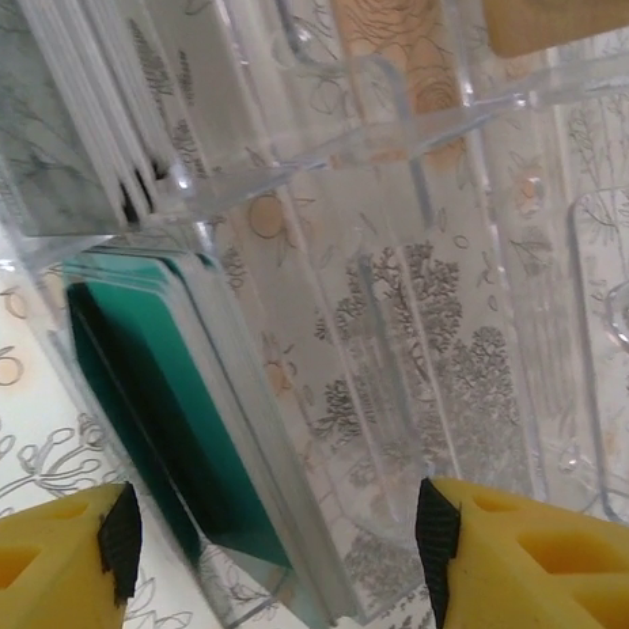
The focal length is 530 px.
**Tell me the sideways offset of the teal card at (x=175, y=413) relative to the end effector.
(A) left 0.020 m (B) right 0.020 m**
A

**In the gripper frame, how far must I translate up or down so I'm aligned with the teal card at (x=175, y=413), in m?**
up 0.008 m

**How far in front of the tool tip does the teal card at (x=175, y=413) sit along the tool axis, ignoring sideways offset, in m?**
0.016 m

